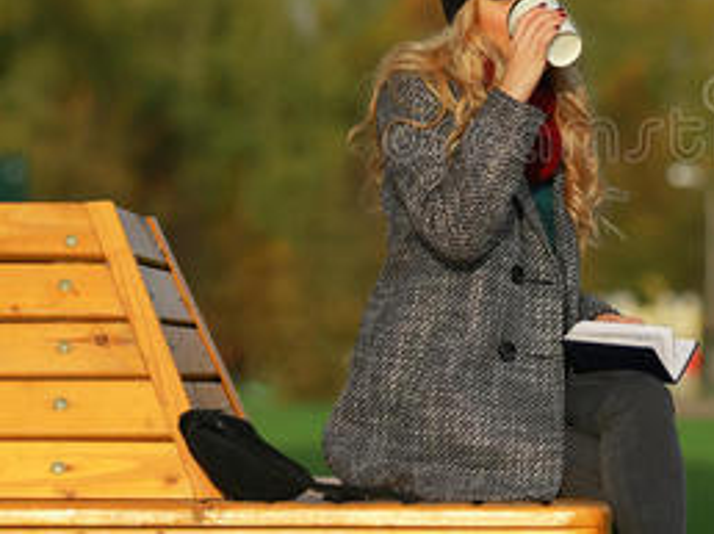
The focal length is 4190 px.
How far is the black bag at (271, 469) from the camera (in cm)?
832.0
